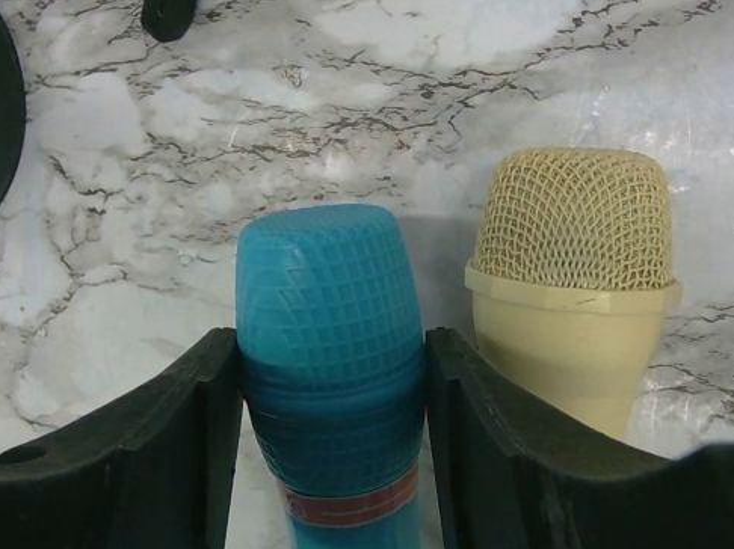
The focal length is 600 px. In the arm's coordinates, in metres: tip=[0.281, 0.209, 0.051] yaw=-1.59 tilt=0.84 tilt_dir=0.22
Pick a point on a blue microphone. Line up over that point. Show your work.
Blue microphone: pixel (329, 320)
Going straight down, the gripper lands at: (337, 345)
Error right in the picture ≈ 0.006 m
Error up in the picture ≈ 0.010 m
Picture right, in the arm's axes = (cos(yaw), sin(yaw)) = (cos(-1.59), sin(-1.59)) = (-0.019, -1.000)
Picture up, in the arm's axes = (-sin(yaw), cos(yaw)) = (1.000, -0.019)
Move = error right × picture right + error up × picture up = 0.006 × (-0.019, -1.000) + 0.010 × (1.000, -0.019) = (0.010, -0.006) m
New position = tip + move = (0.281, 0.209) + (0.010, -0.006) = (0.291, 0.203) m
Length of the move = √(0.010² + (-0.006)²) = 0.012 m
Lined up already (within 0.02 m)? 0.012 < 0.02, so yes
